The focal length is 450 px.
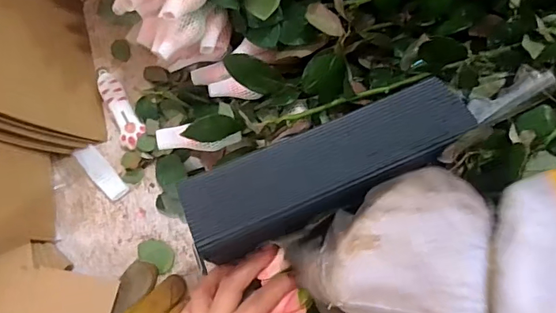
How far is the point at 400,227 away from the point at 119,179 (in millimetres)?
353

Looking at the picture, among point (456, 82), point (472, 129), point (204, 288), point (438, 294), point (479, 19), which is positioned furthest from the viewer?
point (479, 19)

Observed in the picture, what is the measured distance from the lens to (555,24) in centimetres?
51.3

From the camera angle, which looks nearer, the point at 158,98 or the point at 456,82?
the point at 456,82

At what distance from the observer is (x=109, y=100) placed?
530mm

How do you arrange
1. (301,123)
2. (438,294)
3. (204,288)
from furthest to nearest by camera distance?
1. (301,123)
2. (204,288)
3. (438,294)

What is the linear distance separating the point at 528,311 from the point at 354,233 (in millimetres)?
95

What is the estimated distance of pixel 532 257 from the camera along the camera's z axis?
209 millimetres

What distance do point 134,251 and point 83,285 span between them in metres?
0.059

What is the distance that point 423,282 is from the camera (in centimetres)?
23.2

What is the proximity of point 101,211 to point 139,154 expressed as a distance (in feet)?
0.248

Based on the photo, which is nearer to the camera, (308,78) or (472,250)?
(472,250)

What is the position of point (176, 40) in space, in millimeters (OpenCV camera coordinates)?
(-100, -114, 435)

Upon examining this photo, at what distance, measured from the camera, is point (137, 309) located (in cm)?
44.2

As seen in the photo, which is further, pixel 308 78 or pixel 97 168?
pixel 97 168

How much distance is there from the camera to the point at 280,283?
0.339 meters

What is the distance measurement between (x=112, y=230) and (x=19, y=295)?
0.104 m

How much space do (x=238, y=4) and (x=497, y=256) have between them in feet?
1.104

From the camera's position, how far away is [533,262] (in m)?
0.209

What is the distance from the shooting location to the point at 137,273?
0.451 metres

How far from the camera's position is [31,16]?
499 millimetres

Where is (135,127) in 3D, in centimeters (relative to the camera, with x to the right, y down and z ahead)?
(-16.6, -3.3, 51.6)

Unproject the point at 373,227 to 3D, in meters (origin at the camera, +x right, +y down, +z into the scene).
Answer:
(0.055, 0.041, 0.258)
